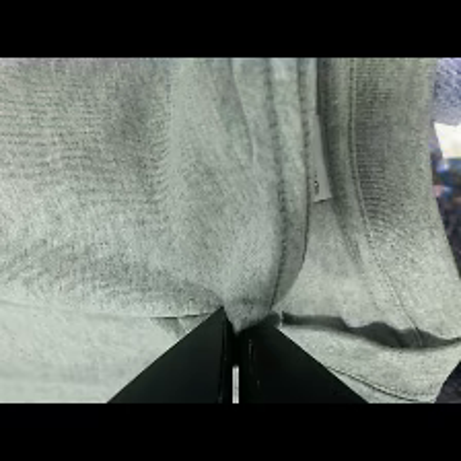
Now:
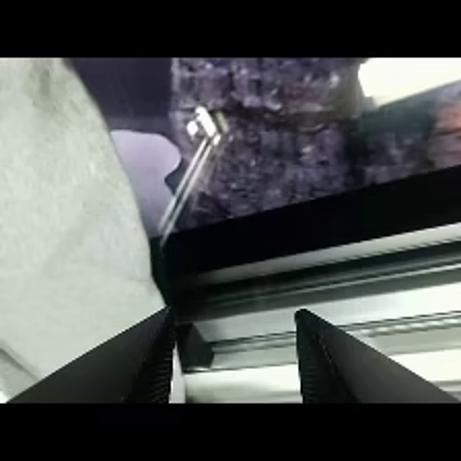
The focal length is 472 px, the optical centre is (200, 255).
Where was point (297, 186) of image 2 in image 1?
out of view
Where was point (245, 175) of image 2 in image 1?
out of view
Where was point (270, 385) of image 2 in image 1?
out of view
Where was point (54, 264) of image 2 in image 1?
out of view
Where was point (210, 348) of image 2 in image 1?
out of view
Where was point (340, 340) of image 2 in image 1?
on the gripper
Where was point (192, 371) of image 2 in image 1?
out of view
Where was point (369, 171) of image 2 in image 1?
out of view
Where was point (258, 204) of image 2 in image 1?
out of view
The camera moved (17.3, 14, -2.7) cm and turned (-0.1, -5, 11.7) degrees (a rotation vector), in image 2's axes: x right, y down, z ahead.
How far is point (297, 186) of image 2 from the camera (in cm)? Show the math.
Match in image 1: out of view, so can't triangulate
Depth by eye ≈ 26.9 cm
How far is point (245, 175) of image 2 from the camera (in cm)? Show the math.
Match in image 1: out of view, so can't triangulate
Depth by eye ≈ 27.0 cm
